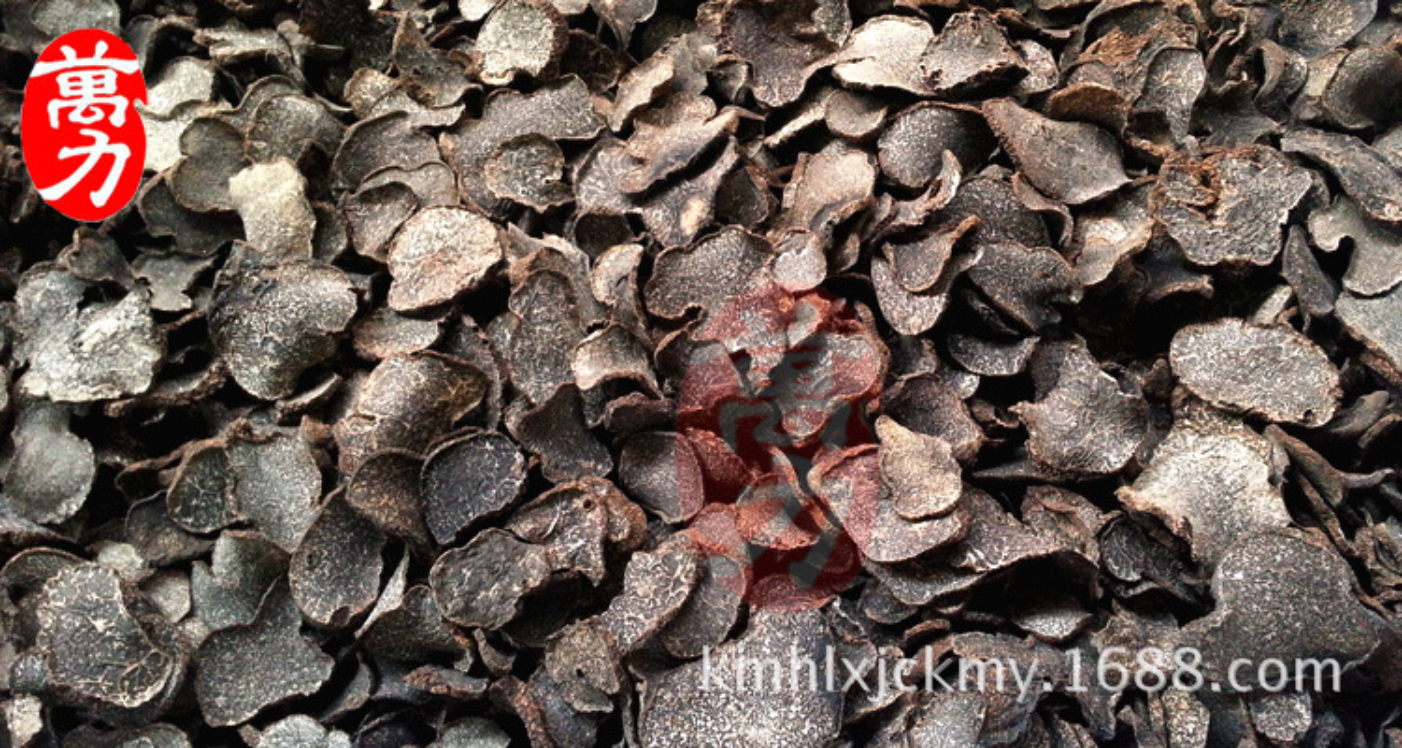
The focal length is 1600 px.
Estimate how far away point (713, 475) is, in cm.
31.0
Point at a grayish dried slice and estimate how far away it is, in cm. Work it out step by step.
Position in the image: (1283, 608)
Edges: (1184, 627), (1358, 601)
Apparent size = √((1358 − 1184)² + (627 − 601)²) = 176 px
Physical size ≈ 3.2 cm
Distance from the camera = focal length × physical size ÷ apparent size = 1600 × 3.2 ÷ 176 = 29.1 cm
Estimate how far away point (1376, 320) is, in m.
0.32
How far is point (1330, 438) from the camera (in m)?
0.32
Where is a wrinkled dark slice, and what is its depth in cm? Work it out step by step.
Position in the image: (1210, 483)
Edges: (1120, 489), (1279, 494)
Apparent size = √((1279 − 1120)² + (494 − 489)²) = 159 px
Physical size ≈ 3.0 cm
Distance from the camera = focal length × physical size ÷ apparent size = 1600 × 3.0 ÷ 159 = 30.2 cm
